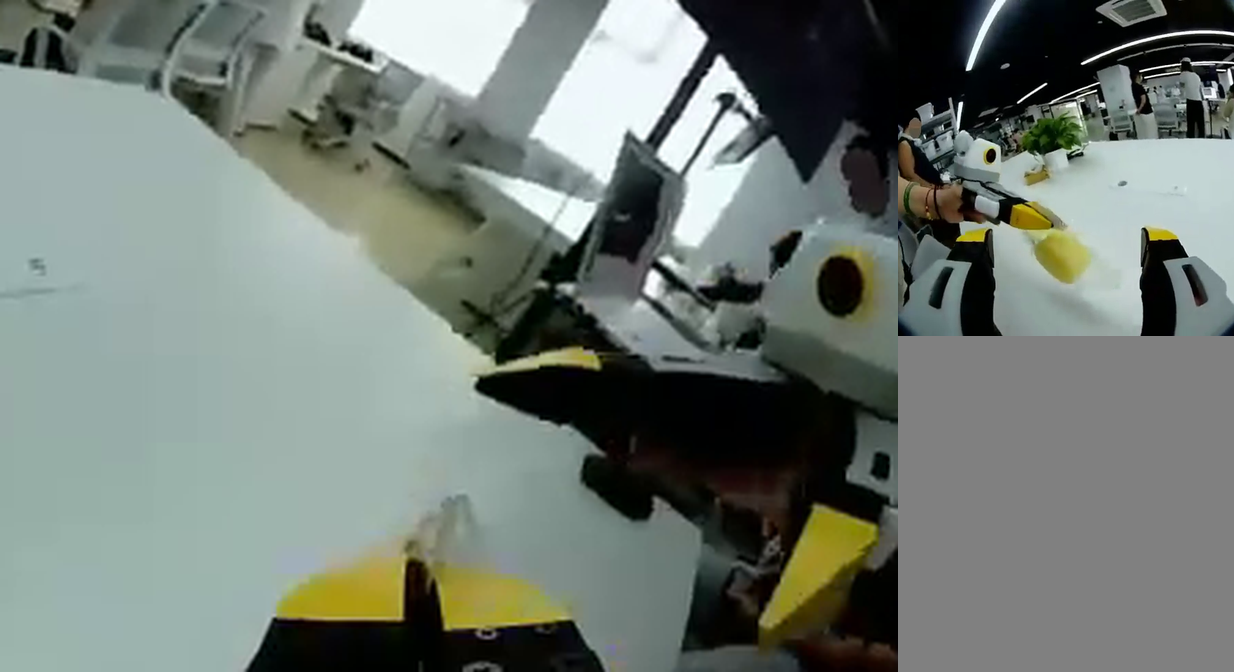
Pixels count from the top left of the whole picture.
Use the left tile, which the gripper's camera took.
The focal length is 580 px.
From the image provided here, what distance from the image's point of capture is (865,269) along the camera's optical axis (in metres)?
0.17

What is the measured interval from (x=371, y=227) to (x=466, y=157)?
157.7cm

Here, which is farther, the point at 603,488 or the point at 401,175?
the point at 401,175

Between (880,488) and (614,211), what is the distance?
2.299ft

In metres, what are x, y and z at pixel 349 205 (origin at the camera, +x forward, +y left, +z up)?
(3.589, 0.635, 0.825)

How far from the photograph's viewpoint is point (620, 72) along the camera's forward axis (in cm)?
432.1

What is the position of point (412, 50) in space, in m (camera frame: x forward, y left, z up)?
(4.890, 0.323, 2.635)

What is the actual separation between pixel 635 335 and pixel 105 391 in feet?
2.25

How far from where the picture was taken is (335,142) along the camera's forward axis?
4443 mm

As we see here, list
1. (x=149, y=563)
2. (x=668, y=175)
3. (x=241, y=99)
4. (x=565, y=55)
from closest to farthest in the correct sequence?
(x=149, y=563)
(x=668, y=175)
(x=241, y=99)
(x=565, y=55)

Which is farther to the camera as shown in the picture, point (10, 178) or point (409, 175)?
point (409, 175)

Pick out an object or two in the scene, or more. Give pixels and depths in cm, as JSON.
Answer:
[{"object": "white bench", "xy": [80, 427], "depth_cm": 30.9}]

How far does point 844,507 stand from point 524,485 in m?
0.42

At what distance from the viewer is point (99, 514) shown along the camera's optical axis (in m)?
0.27

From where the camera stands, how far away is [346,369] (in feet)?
1.80

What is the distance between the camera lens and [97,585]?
0.24 m

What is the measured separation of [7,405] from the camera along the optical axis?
0.921 feet

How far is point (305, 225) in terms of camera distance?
793 millimetres
